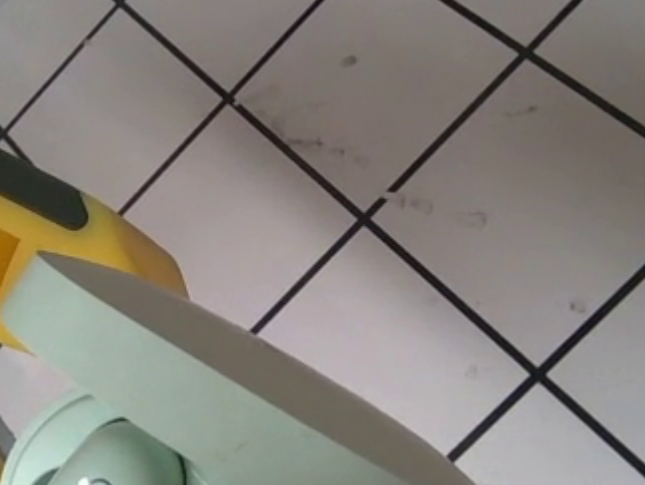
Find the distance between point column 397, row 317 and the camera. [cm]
34.4 centimeters.
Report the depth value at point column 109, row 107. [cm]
42.4 centimeters.
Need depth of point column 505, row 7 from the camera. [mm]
375 millimeters.
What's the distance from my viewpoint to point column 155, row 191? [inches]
15.7 inches.
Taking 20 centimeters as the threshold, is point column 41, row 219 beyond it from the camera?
No.
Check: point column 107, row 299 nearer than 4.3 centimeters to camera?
No.
